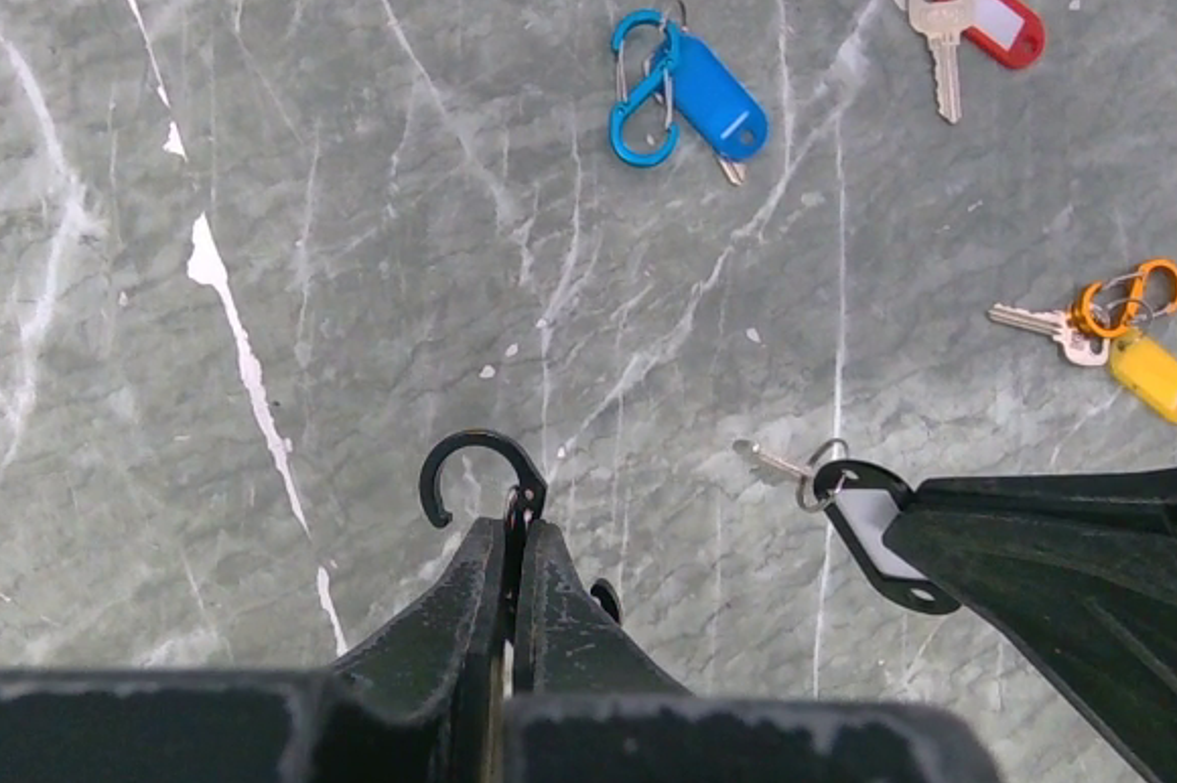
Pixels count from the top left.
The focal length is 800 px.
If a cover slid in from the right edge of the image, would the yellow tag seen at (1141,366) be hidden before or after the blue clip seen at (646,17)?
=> before
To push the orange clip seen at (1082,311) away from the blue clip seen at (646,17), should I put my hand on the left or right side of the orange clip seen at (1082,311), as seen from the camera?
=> left
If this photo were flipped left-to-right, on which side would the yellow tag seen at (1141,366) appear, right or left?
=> left
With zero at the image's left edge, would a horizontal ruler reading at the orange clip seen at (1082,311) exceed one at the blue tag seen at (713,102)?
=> yes
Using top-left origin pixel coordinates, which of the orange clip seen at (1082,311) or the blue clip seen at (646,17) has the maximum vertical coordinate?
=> the orange clip
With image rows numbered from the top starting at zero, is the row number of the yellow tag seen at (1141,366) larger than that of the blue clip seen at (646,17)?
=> yes
